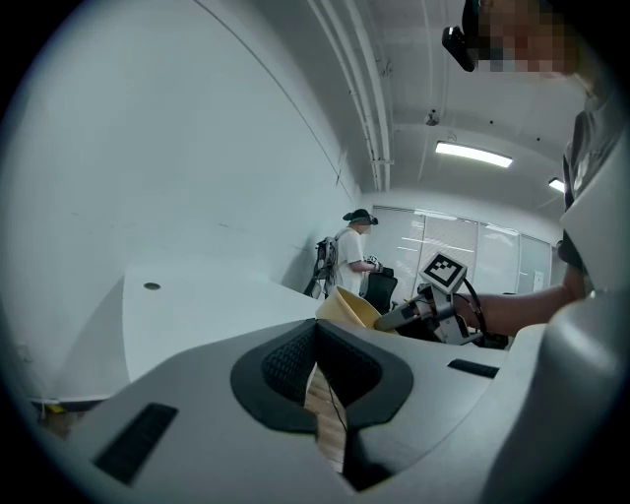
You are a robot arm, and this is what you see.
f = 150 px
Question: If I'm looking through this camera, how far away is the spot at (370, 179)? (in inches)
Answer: Close to 133.0 in.

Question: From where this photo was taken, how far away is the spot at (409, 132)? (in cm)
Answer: Looks like 235.3 cm.

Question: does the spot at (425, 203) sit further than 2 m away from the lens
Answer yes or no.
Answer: Yes

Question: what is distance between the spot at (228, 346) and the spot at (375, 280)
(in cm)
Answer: Somewhere around 298.0 cm.

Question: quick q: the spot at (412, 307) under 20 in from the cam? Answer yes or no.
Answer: Yes

